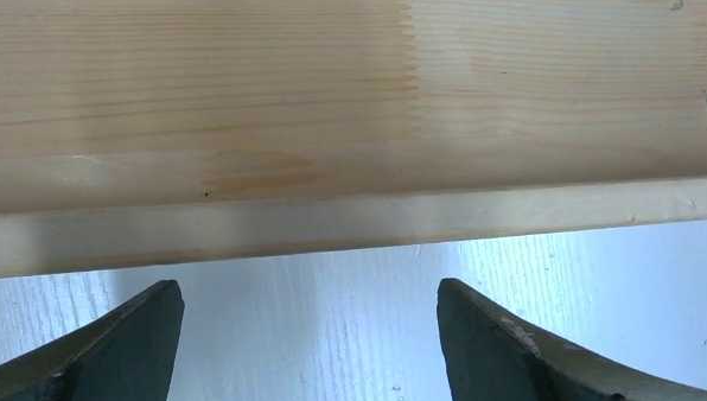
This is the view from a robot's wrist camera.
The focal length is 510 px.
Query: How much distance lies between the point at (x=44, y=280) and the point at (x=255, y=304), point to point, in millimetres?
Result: Close to 76 millimetres.
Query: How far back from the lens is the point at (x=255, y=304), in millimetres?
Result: 194 millimetres.
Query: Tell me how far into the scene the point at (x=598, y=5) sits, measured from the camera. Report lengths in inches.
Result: That's 9.6 inches.
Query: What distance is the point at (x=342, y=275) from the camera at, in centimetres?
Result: It's about 20.5 centimetres away.
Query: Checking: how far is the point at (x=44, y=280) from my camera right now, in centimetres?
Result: The point at (x=44, y=280) sits about 17.1 centimetres away.
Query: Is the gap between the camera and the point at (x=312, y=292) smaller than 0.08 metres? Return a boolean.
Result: False
